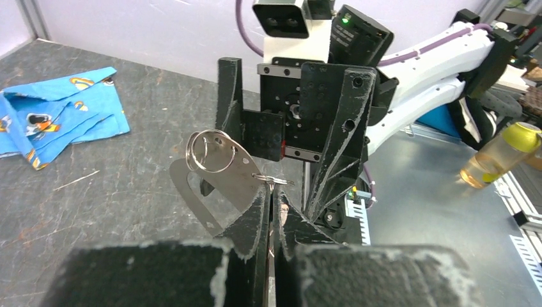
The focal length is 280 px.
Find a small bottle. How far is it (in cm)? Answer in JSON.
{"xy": [516, 144], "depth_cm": 57.6}
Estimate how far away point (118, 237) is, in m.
0.41
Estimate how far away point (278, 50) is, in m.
0.25
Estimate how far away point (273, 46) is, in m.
0.25
